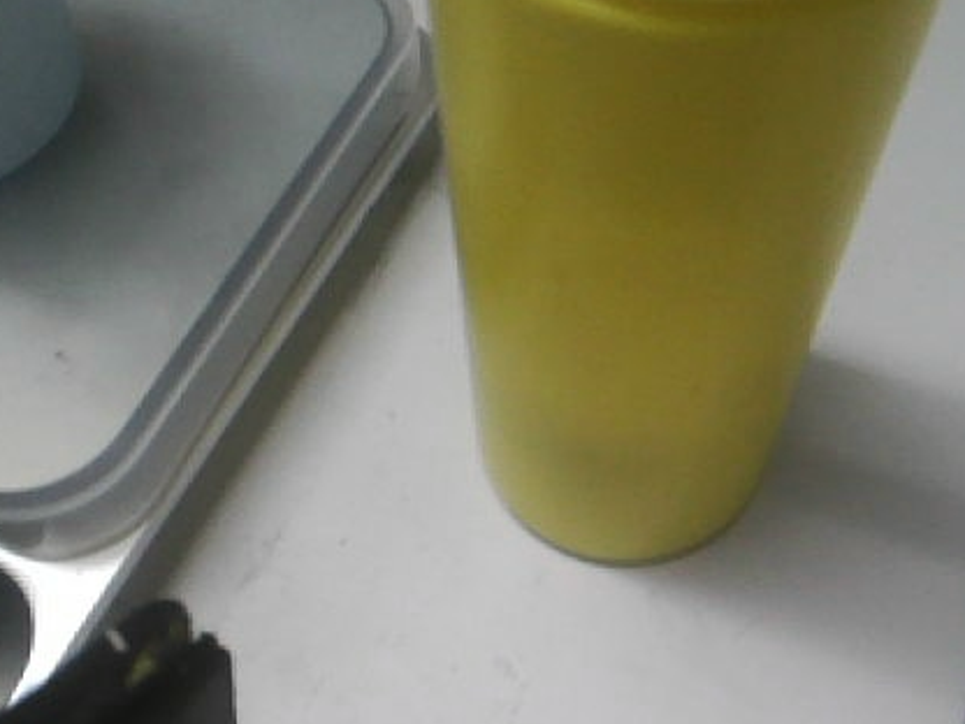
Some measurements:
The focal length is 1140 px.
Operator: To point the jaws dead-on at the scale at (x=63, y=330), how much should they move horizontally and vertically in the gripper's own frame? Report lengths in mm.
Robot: 99 mm left, then 1 mm up.
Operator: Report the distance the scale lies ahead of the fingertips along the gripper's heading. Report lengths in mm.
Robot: Roughly 106 mm.
